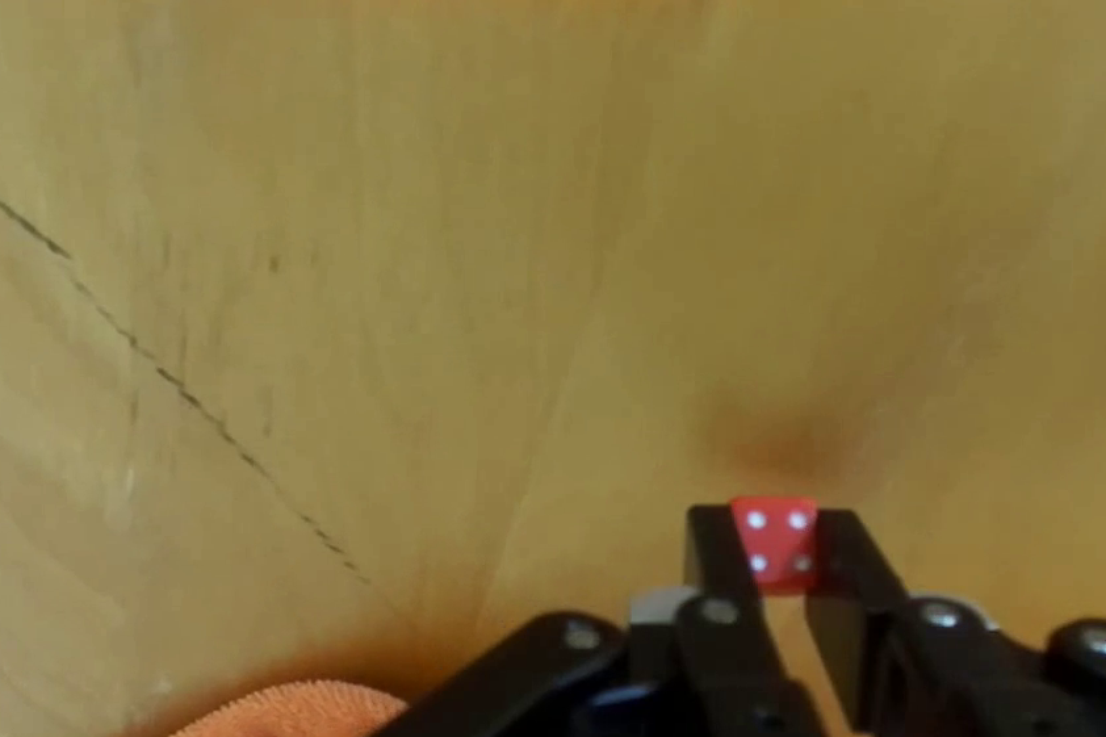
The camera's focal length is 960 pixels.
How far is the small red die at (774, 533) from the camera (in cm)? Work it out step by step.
Real size ~ 1.7 cm
Endpoints: (774, 498), (774, 595)
Apparent size = 595 - 498 = 97 px
Depth = focal length * real size / apparent size = 960 * 1.7 / 97 = 16.8 cm
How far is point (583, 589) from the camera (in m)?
0.207
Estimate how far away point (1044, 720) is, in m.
0.098
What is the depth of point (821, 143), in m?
0.146
